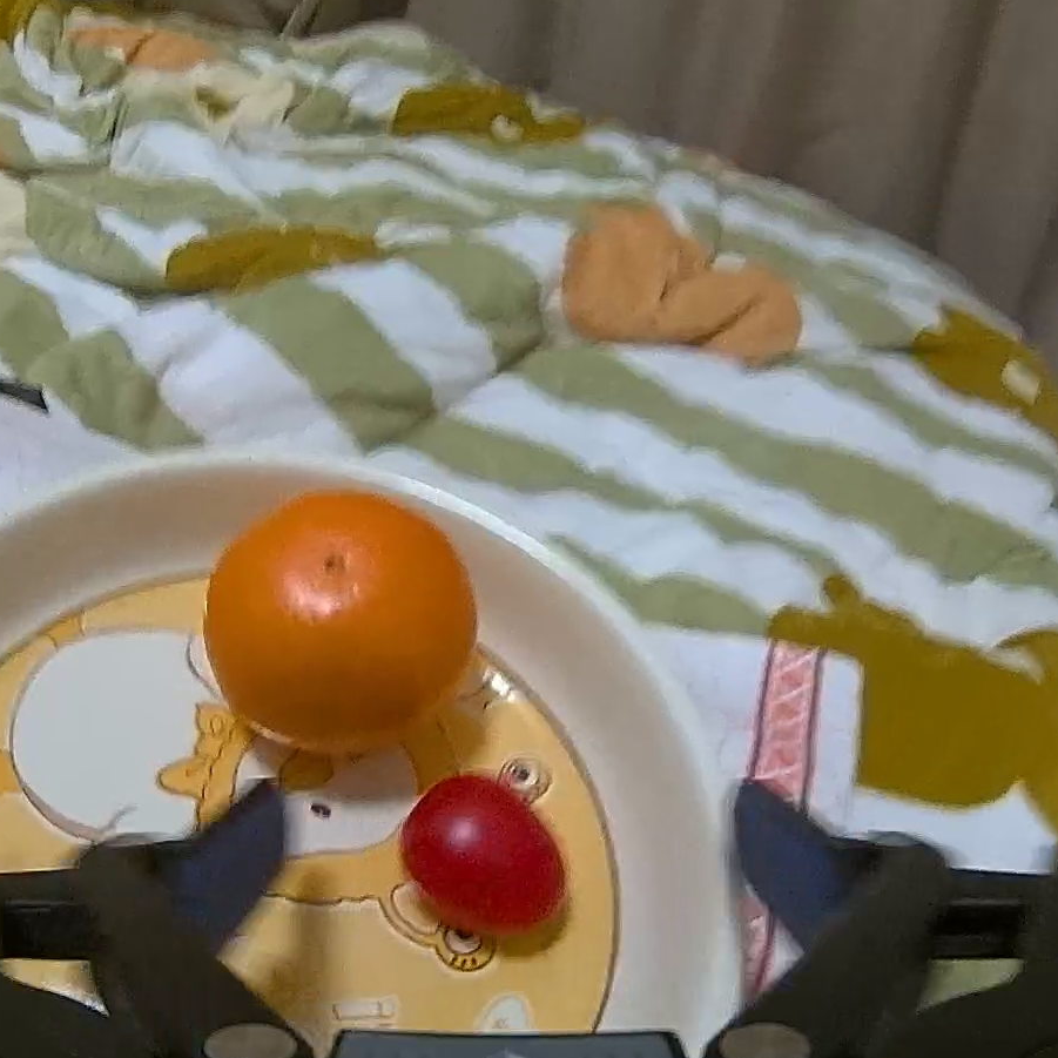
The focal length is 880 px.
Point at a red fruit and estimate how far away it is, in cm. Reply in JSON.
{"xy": [482, 857], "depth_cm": 16.2}
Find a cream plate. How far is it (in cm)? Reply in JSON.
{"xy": [32, 703], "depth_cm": 18.7}
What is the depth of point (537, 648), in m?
0.209
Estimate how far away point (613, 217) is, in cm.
72.5
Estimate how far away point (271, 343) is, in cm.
52.8
